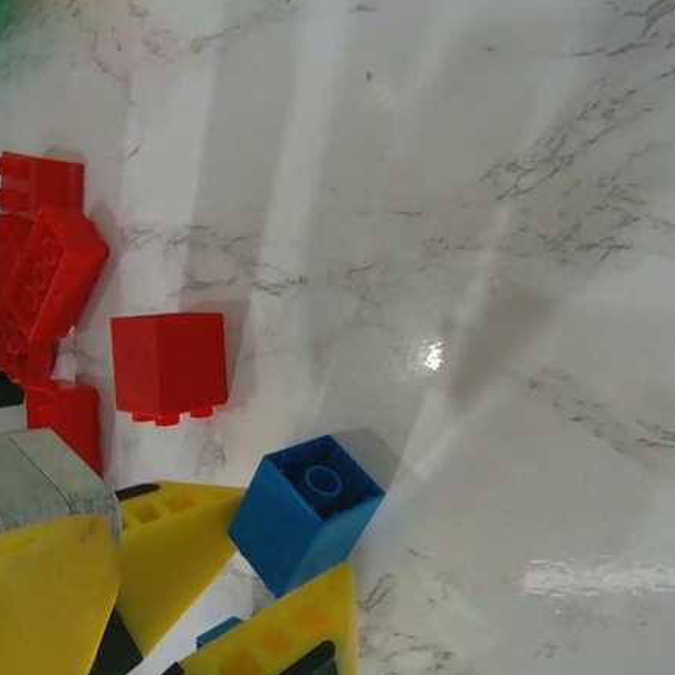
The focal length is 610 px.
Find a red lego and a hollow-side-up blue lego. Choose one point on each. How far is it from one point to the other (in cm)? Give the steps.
Red lego: at (171, 373), depth ~ 23.4 cm
Hollow-side-up blue lego: at (311, 500), depth ~ 19.9 cm
Offset in the image plane ~ 7.1 cm
Depth offset = 23.4 - 19.9 = 3.5 cm
Distance = sqrt(offset in the image plane**2 + depth offset**2) = sqrt(7.1**2 + 3.5**2) = 7.9 cm
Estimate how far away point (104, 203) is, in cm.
29.8
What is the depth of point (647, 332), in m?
0.157
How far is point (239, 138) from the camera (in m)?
0.239
